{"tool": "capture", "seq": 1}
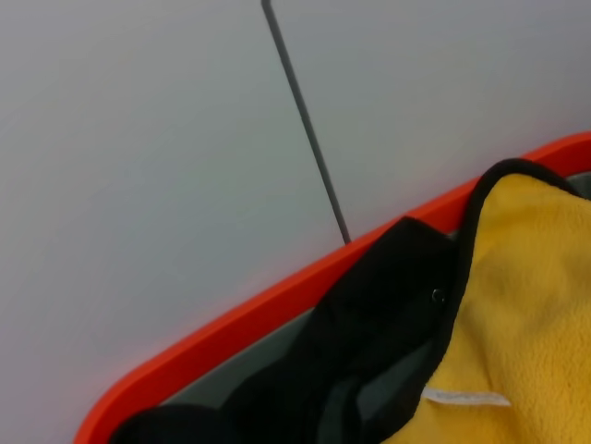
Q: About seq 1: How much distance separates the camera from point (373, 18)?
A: The depth is 0.379m.
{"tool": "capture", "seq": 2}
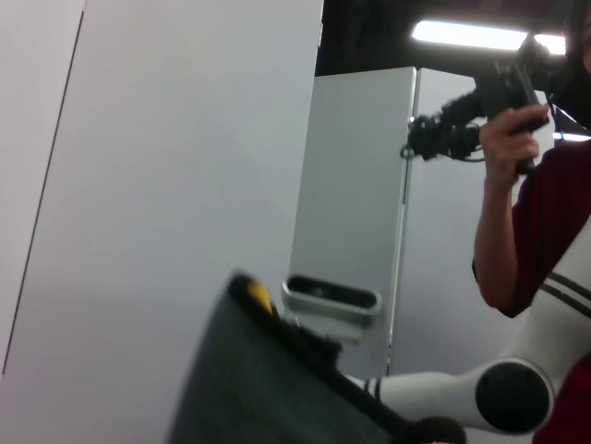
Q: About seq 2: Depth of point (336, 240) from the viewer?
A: About 1.453m from the camera.
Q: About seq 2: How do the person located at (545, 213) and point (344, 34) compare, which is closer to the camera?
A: That would be the person located at (545, 213).
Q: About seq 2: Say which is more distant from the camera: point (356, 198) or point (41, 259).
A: Point (356, 198).
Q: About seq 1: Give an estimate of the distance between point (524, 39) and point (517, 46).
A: About 0.008m apart.
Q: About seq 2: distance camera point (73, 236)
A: It's 0.856m away.
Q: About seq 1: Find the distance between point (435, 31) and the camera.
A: Depth: 0.403m.
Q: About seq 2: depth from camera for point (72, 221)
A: It's roughly 0.861m from the lens.
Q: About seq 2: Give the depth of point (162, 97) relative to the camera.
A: Close to 0.907m.
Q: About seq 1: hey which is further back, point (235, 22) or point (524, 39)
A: I'd go with point (524, 39).
